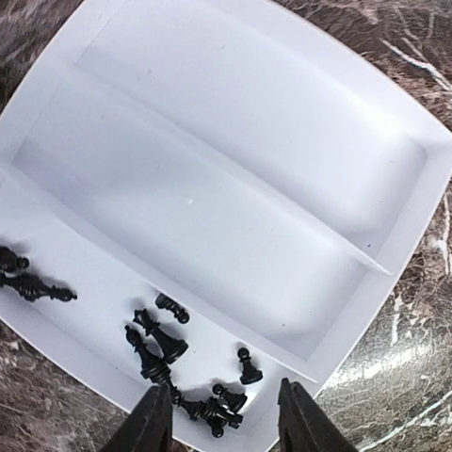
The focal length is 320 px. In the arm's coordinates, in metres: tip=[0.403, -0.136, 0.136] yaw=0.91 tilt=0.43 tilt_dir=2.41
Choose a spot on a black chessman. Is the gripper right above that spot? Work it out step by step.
Black chessman: at (172, 347)
Where the gripper would land: (219, 313)
Error right in the picture ≈ -0.030 m
Error up in the picture ≈ -0.021 m
Picture right, in the arm's axes = (cos(yaw), sin(yaw)) = (cos(0.91), sin(0.91)) = (0.614, 0.790)
Picture up, in the arm's axes = (-sin(yaw), cos(yaw)) = (-0.790, 0.614)
Move = error right × picture right + error up × picture up = -0.030 × (0.614, 0.790) + (-0.021) × (-0.790, 0.614) = (-0.002, -0.037) m
Goal = tip + move = (0.403, -0.136) + (-0.002, -0.037) = (0.401, -0.173) m
Distance to move = √((-0.002)² + (-0.037)²) = 0.037 m
Lined up (within 0.02 m)? 0.037 ≥ 0.02, so no
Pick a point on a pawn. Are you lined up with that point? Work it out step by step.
Pawn: at (251, 376)
Where the gripper would land: (219, 313)
Error right in the picture ≈ 0.020 m
Error up in the picture ≈ -0.042 m
Picture right, in the arm's axes = (cos(yaw), sin(yaw)) = (cos(0.91), sin(0.91)) = (0.614, 0.790)
Picture up, in the arm's axes = (-sin(yaw), cos(yaw)) = (-0.790, 0.614)
Move = error right × picture right + error up × picture up = 0.020 × (0.614, 0.790) + (-0.042) × (-0.790, 0.614) = (0.045, -0.010) m
Goal = tip + move = (0.403, -0.136) + (0.045, -0.010) = (0.448, -0.146) m
Distance to move = √(0.045² + (-0.010)²) = 0.046 m
Lined up (within 0.02 m)? 0.046 ≥ 0.02, so no
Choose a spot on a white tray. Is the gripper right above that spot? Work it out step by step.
White tray: at (203, 153)
Where the gripper would land: (219, 313)
Error right in the picture ≈ -0.008 m
Error up in the picture ≈ 0.103 m
Picture right, in the arm's axes = (cos(yaw), sin(yaw)) = (cos(0.91), sin(0.91)) = (0.614, 0.790)
Picture up, in the arm's axes = (-sin(yaw), cos(yaw)) = (-0.790, 0.614)
Move = error right × picture right + error up × picture up = -0.008 × (0.614, 0.790) + 0.103 × (-0.790, 0.614) = (-0.086, 0.057) m
Goal = tip + move = (0.403, -0.136) + (-0.086, 0.057) = (0.317, -0.079) m
Distance to move = √((-0.086)² + 0.057²) = 0.103 m
Lined up (within 0.02 m)? 0.103 ≥ 0.02, so no
